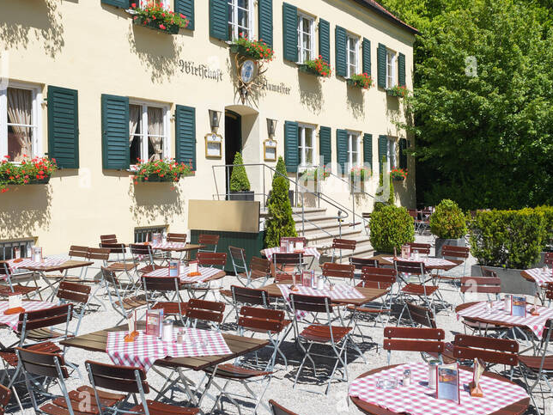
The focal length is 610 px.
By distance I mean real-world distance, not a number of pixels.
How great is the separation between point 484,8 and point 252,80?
30.2ft

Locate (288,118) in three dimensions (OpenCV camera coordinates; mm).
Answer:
(392, -2501, 17331)

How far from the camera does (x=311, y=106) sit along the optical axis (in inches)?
722

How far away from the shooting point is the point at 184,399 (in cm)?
580

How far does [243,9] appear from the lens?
16.1 meters

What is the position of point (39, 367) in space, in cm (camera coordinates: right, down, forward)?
(-160, 109, 436)

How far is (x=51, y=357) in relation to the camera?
432cm

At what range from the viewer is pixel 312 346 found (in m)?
7.73

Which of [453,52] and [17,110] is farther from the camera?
[453,52]

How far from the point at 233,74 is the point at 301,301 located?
9.97 meters

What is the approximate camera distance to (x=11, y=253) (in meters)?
10.7

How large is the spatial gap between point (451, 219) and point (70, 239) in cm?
813

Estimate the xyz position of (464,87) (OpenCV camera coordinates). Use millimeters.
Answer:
(6279, -4013, 19988)

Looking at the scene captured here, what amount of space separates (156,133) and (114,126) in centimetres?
143

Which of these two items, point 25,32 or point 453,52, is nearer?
point 25,32

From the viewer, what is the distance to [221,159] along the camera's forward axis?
1501 cm

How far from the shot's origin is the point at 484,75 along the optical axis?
63.3ft

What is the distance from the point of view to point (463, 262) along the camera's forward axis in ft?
31.8

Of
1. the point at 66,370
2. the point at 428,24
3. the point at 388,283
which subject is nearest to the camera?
the point at 66,370

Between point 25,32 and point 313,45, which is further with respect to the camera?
point 313,45

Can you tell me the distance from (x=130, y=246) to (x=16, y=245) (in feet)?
6.25

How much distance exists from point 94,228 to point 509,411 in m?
9.76

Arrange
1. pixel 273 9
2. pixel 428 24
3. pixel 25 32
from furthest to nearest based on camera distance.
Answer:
1. pixel 428 24
2. pixel 273 9
3. pixel 25 32
